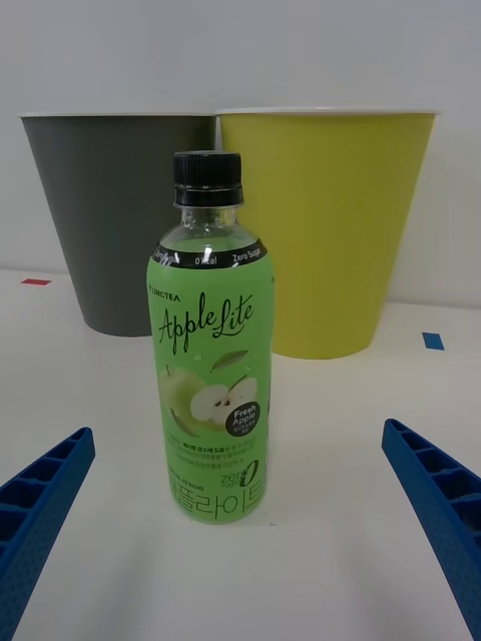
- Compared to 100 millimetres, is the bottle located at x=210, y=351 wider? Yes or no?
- no
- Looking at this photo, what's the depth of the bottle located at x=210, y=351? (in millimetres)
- Close to 179 millimetres.
